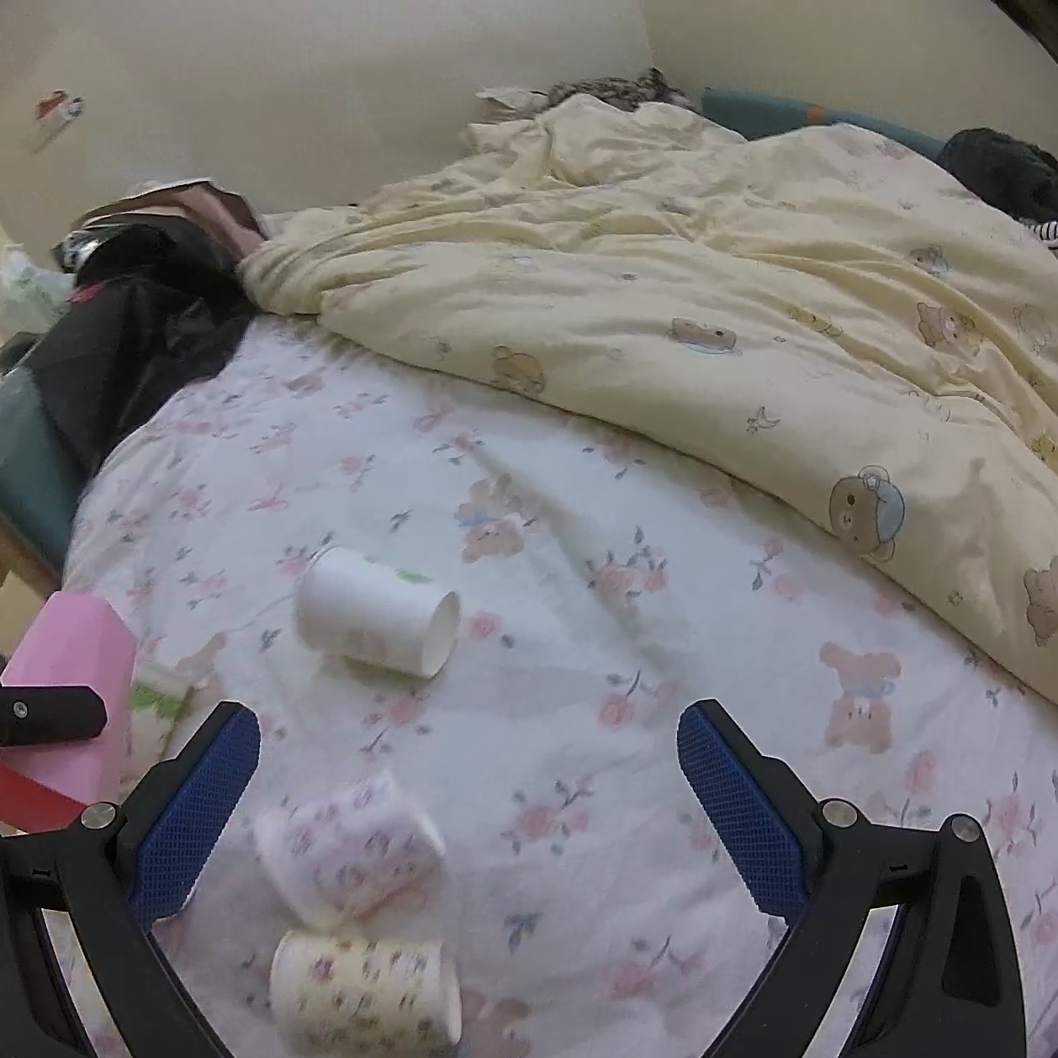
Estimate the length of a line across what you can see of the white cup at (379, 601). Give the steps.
Actual size ≈ 5.5 cm
Edges: (362, 660), (389, 568)
Apparent size = √((389 − 362)² + (660 − 568)²) = 96 px
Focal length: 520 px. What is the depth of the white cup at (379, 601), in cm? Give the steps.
Depth = focal length × actual size / apparent size = 520 × 5.5 / 96 = 29.8 cm
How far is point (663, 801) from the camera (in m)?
0.222
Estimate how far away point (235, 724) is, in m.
0.101
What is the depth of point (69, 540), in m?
0.495
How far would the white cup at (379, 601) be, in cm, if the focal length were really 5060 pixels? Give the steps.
Depth = focal length × actual size / apparent size = 5060 × 5.5 / 96 = 289.9 cm
